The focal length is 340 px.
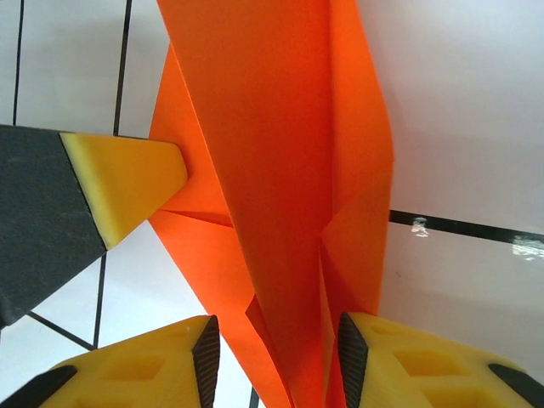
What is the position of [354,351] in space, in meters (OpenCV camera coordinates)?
(0.019, 0.033, 0.077)

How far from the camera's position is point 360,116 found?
99 mm

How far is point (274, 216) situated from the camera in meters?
0.092

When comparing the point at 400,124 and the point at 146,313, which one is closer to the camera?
the point at 400,124

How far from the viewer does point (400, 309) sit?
4.32 inches

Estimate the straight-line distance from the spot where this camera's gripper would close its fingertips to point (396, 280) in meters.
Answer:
0.044

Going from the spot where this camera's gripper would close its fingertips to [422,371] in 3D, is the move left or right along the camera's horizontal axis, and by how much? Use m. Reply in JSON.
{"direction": "right", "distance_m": 0.030}

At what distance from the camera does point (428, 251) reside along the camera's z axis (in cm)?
10.6

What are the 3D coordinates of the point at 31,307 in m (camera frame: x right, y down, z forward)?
(-0.069, 0.029, 0.095)

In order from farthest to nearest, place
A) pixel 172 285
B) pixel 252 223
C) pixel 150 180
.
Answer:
pixel 172 285 > pixel 150 180 > pixel 252 223

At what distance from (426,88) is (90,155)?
0.103m

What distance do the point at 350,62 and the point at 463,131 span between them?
4.0 centimetres

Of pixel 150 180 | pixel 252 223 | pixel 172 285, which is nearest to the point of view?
pixel 252 223

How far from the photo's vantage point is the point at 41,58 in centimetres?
20.2

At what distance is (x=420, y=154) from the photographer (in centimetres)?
10.6

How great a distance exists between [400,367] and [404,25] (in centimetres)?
10.1

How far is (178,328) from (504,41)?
0.119 m

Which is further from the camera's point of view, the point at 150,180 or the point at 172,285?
the point at 172,285

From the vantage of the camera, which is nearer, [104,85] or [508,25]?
[508,25]

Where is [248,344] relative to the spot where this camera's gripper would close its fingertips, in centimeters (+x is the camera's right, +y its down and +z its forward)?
(-1.1, 1.8, 3.5)

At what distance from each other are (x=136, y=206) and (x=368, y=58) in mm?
85

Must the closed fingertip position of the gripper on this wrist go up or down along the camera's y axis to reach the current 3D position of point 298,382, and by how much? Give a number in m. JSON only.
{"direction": "down", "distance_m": 0.018}

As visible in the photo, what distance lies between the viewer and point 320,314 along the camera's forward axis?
99mm

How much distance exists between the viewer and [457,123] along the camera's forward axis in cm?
10.1

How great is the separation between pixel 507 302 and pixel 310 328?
0.189 feet

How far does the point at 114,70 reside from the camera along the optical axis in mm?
171

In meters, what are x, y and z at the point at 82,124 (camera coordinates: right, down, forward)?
(-0.104, -0.046, 0.184)
